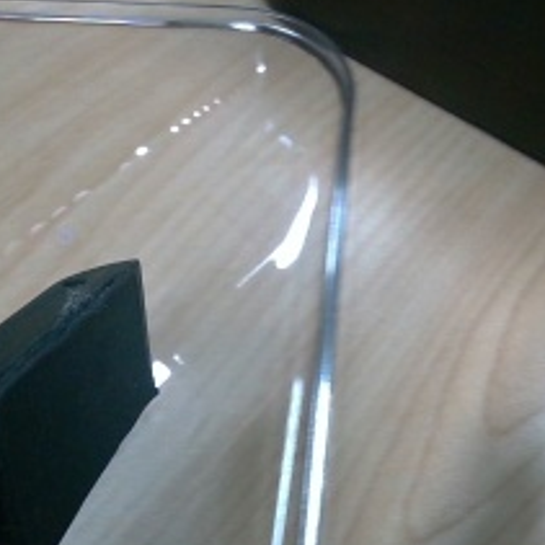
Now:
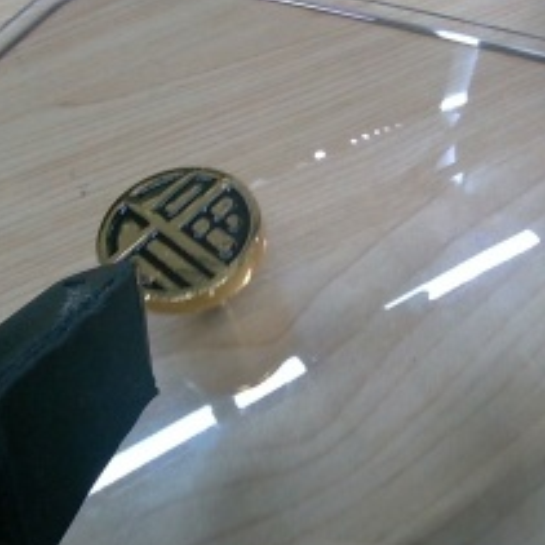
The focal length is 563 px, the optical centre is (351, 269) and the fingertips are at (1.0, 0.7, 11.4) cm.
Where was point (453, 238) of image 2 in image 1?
[51, 219]
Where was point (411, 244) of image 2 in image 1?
[14, 235]
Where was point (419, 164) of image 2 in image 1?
[24, 151]
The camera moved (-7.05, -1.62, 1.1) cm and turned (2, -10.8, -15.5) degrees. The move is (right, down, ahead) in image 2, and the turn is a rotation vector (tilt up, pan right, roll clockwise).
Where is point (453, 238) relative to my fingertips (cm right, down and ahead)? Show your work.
Same point in image 1: (51, 219)
Lens distortion: small
With the camera's turn undone = (51, 219) rotated by (-2, 10.8, 15.5) degrees = (195, 183)
Parallax in x = 195 - 453 = -258 px
Pixels from centre = 195 - 351 = -156 px
Depth = (focal length × move right - pixels from centre × move ahead) / parallax = (563 × (-7.05) - (-156) × 1.1) / (-258) = (-3969.15 - (-171.6)) / (-258) = -3797.55 / (-258) = 14.7 cm
Right of the camera = (x - centre x) × depth / focal length = (453 - 351) × 14.7 / 563 = 2.7 cm
Down from the camera = (y - centre y) × depth / focal length = (238 - 269) × 14.7 / 563 = -0.8 cm
Offset = (right, down, depth) - fingertips = (2.7, -0.8, 14.7) - (1.0, 0.7, 11.4) = (1.7, -1.5, 3.3) cm
Between the fingers? no
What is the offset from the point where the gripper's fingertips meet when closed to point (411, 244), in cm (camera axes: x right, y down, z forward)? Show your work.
Same point in image 1: (14, 235)
Lens distortion: small
With the camera's turn undone = (14, 235) rotated by (-2, 10.8, 15.5) degrees = (161, 189)
Parallax in x = 161 - 411 = -250 px
Pixels from centre = 161 - 351 = -190 px
Depth = (focal length × move right - pixels from centre × move ahead) / parallax = (563 × (-7.05) - (-190) × 1.1) / (-250) = (-3969.15 - (-209)) / (-250) = -3760.15 / (-250) = 15.0 cm
Right of the camera = (x - centre x) × depth / focal length = (411 - 351) × 15.0 / 563 = 1.6 cm
Down from the camera = (y - centre y) × depth / focal length = (244 - 269) × 15.0 / 563 = -0.7 cm
Offset = (right, down, depth) - fingertips = (1.6, -0.7, 15.0) - (1.0, 0.7, 11.4) = (0.6, -1.4, 3.6) cm
Between the fingers? no
